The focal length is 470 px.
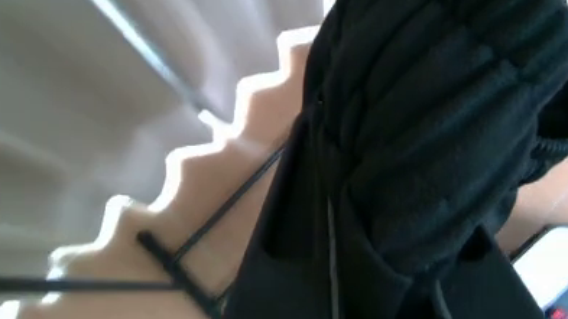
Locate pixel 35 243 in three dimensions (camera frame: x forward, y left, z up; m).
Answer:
(1.098, 0.554, -0.186)

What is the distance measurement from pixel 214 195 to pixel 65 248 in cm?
39.9

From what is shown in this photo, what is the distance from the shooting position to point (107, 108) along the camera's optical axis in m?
0.978

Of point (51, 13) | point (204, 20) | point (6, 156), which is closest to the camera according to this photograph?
point (51, 13)

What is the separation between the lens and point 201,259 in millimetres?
1259

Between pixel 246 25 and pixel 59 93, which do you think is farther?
pixel 246 25

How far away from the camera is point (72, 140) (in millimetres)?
923

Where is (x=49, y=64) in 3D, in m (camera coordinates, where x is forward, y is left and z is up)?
(0.779, 0.376, 0.155)

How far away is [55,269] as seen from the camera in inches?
51.33

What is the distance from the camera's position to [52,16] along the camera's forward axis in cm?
70.1

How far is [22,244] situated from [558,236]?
3.693 ft

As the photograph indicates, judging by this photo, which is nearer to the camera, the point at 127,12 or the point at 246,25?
the point at 127,12

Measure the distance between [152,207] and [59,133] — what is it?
0.463 metres

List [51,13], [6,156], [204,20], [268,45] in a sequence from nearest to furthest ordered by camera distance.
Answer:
[51,13]
[6,156]
[204,20]
[268,45]

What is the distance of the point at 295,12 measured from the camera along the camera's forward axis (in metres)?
1.241

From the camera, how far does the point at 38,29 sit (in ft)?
2.318

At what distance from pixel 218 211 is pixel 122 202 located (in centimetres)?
26.8

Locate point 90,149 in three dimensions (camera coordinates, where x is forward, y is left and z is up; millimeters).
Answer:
(977, 389, 22)

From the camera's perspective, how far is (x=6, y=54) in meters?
0.706

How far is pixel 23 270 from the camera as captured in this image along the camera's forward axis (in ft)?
3.806

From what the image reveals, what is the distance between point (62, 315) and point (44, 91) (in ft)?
2.426

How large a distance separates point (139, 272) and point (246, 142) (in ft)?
1.460
